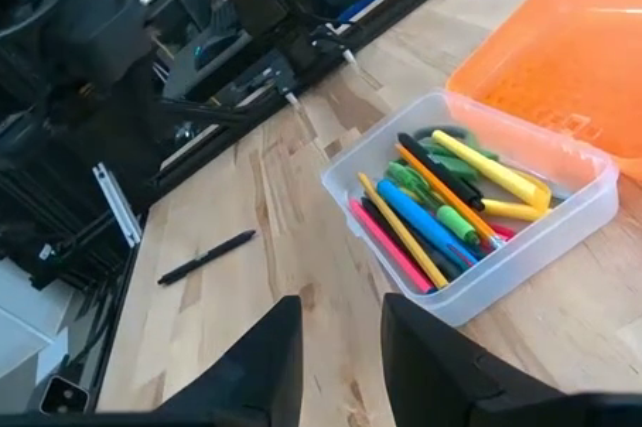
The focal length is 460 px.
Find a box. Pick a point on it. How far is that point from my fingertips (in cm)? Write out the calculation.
Where the fingertips would meet: at (341, 312), depth ≈ 10.9 cm
Box: at (574, 164), depth ≈ 26.9 cm
Ahead = object depth - fingertip depth = 26.9 - 10.9 = 16.0 cm
Right of the fingertips ≈ 15.4 cm
Down from the fingertips ≈ -6.0 cm
Straight-line distance = √(ahead² + right² + down²) = √(16.0² + 15.4² + (-6.0)²) = 23.0 cm
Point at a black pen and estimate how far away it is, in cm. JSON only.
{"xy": [245, 238], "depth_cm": 50.0}
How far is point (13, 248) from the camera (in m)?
0.809
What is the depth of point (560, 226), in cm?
24.2
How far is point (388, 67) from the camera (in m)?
0.593
